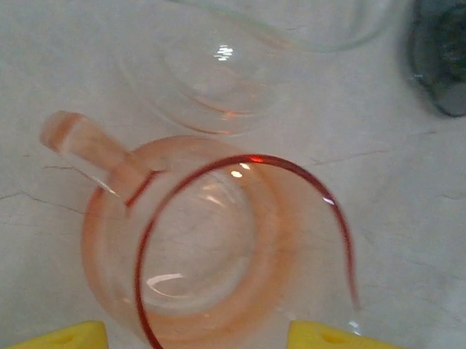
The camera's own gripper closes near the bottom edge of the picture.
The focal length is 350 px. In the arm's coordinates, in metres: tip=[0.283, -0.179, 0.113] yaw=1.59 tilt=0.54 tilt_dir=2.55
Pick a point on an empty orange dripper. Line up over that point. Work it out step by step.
Empty orange dripper: pixel (209, 259)
Where the gripper would land: (134, 270)
Gap right in the picture ≈ 0.041 m
Gap up in the picture ≈ 0.004 m
Picture right, in the arm's axes = (cos(yaw), sin(yaw)) = (cos(1.59), sin(1.59)) = (-0.019, 1.000)
Picture up, in the arm's axes = (-sin(yaw), cos(yaw)) = (-1.000, -0.019)
Move = gap right × picture right + gap up × picture up = 0.041 × (-0.019, 1.000) + 0.004 × (-1.000, -0.019) = (-0.005, 0.041) m
Goal = tip + move = (0.283, -0.179) + (-0.005, 0.041) = (0.278, -0.138) m
Length of the move = √((-0.005)² + 0.041²) = 0.041 m
Lined up before the move (within 0.02 m)? 0.041 ≥ 0.02, so no
